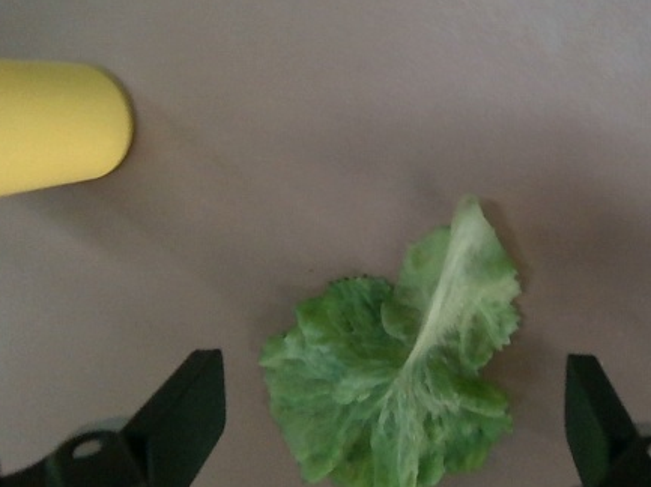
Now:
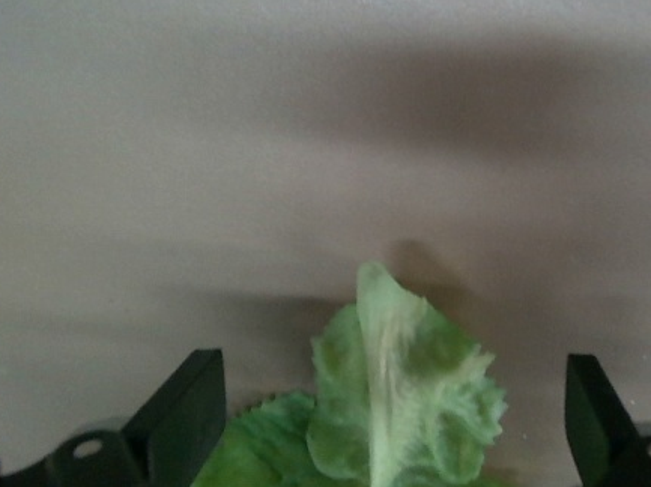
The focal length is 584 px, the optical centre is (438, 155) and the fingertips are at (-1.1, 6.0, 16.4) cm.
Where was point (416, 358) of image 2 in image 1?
[475, 265]
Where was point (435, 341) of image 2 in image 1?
[490, 260]
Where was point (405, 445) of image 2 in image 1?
[446, 325]
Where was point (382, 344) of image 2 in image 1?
[458, 249]
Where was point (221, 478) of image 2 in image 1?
[316, 314]
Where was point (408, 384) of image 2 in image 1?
[464, 280]
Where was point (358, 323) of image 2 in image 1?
[447, 235]
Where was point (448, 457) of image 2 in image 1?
[469, 347]
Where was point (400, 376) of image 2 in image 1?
[462, 273]
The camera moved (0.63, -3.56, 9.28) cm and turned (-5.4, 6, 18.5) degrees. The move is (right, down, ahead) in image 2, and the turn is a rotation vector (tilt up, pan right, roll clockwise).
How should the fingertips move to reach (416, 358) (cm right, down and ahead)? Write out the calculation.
In image 1: (475, 265)
Lens distortion: small
With the camera's turn undone = (475, 265) rotated by (5.4, -6, -18.5) degrees = (438, 202)
Shift in y = 202 - 358 = -156 px
Pixels from centre = 202 - 155 = 47 px
Depth = (focal length * move down - pixels from centre * move ahead) / shift = (584 * (-3.56) - 47 * 9.28) / (-156) = (-2079.04 - 436.16) / (-156) = -2515.2 / (-156) = 16.1 cm
Right of the camera = (x - centre x) * depth / focal length = (416 - 438) * 16.1 / 584 = -0.6 cm
Down from the camera = (y - centre y) * depth / focal length = (358 - 155) * 16.1 / 584 = 5.6 cm
Offset = (right, down, depth) - fingertips = (-0.6, 5.6, 16.1) - (-1.1, 6.0, 16.4) = (0.5, -0.4, -0.3) cm
Would closing now pinch that exact spot? yes
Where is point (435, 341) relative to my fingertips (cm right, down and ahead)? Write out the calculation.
In image 1: (490, 260)
Lens distortion: small
With the camera's turn undone = (490, 260) rotated by (5.4, -6, -18.5) degrees = (451, 193)
Shift in y = 193 - 341 = -148 px
Pixels from centre = 193 - 155 = 38 px
Depth = (focal length * move down - pixels from centre * move ahead) / shift = (584 * (-3.56) - 38 * 9.28) / (-148) = (-2079.04 - 352.64) / (-148) = -2431.68 / (-148) = 16.4 cm
Right of the camera = (x - centre x) * depth / focal length = (435 - 438) * 16.4 / 584 = -0.1 cm
Down from the camera = (y - centre y) * depth / focal length = (341 - 155) * 16.4 / 584 = 5.2 cm
Offset = (right, down, depth) - fingertips = (-0.1, 5.2, 16.4) - (-1.1, 6.0, 16.4) = (1.0, -0.8, 0.0) cm
Would closing now pinch that exact spot? yes
